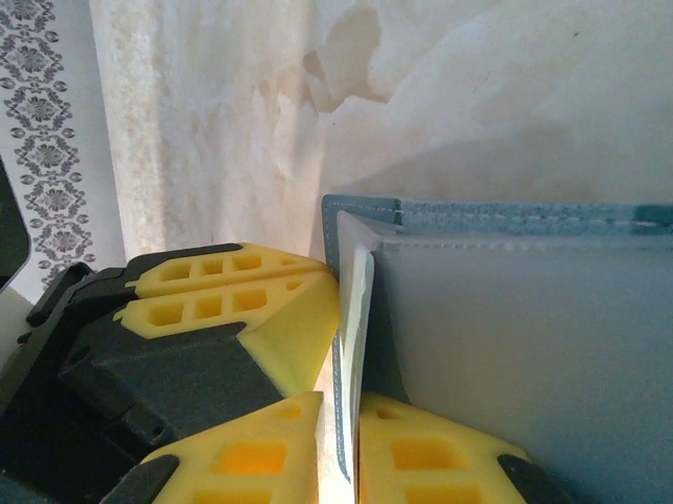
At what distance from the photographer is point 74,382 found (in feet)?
0.343

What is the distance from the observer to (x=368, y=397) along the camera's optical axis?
85 millimetres

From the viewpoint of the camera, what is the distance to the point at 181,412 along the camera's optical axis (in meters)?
0.110

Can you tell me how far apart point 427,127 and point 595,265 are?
0.179 ft

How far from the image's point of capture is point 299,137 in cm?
15.1

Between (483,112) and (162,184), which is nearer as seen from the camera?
(483,112)

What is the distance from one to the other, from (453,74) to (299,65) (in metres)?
0.069

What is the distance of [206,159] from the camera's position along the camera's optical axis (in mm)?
237

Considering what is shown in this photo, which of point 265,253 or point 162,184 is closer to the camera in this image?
point 265,253

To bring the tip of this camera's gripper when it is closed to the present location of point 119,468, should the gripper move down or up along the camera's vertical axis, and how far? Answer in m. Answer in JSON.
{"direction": "down", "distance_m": 0.025}

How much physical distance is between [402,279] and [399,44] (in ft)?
0.202

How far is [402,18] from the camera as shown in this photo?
10.2cm

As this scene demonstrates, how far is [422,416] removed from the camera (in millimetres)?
77

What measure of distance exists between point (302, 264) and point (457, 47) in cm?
7.6

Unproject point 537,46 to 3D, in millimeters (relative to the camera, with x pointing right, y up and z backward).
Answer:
(38, 39, -76)

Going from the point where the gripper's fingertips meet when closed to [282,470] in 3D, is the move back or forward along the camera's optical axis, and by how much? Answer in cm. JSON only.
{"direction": "back", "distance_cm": 3.2}

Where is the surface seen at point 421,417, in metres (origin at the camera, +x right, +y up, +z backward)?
(0.016, -0.030, -0.076)

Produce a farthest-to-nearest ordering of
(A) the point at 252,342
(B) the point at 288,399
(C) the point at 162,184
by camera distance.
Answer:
(C) the point at 162,184 > (A) the point at 252,342 > (B) the point at 288,399

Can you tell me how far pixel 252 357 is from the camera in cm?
10.7

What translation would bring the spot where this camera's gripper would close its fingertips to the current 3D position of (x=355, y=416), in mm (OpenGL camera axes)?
(3, 3, 10)

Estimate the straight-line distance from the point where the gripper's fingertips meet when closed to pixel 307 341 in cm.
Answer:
3.1

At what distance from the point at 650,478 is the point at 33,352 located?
13.8 centimetres

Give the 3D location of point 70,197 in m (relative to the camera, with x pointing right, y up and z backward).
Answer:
(-0.370, 0.082, -0.570)

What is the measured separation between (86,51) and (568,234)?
0.659 metres

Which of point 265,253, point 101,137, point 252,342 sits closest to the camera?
point 252,342

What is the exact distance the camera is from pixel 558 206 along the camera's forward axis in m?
0.077

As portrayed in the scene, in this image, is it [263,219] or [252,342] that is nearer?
[252,342]
